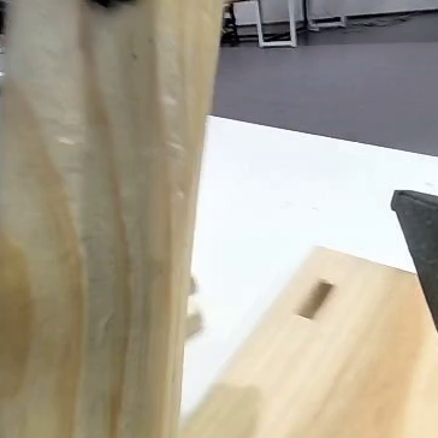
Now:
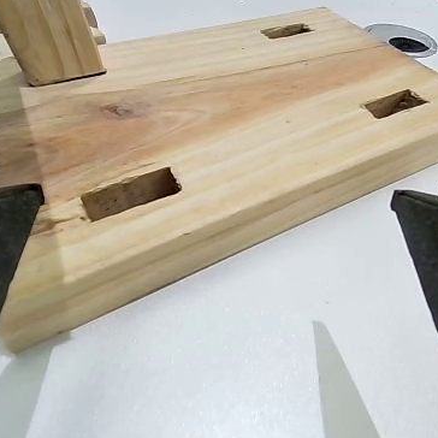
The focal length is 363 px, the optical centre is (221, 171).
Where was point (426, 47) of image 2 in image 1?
out of view
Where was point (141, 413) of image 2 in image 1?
out of view
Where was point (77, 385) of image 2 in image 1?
out of view
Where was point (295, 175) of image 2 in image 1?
out of view
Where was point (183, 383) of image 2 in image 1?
out of view
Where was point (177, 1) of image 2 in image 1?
[264, 228]
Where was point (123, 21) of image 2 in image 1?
[221, 262]
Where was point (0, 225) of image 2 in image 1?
on the gripper
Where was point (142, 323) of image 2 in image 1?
out of view
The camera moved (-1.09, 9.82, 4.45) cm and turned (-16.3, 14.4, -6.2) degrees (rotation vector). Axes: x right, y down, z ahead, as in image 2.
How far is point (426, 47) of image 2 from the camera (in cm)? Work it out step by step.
Match in image 1: out of view, so can't triangulate
Depth by eye ≈ 27.3 cm
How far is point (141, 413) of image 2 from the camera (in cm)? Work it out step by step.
Match in image 1: out of view, so can't triangulate
Depth by eye ≈ 10.6 cm
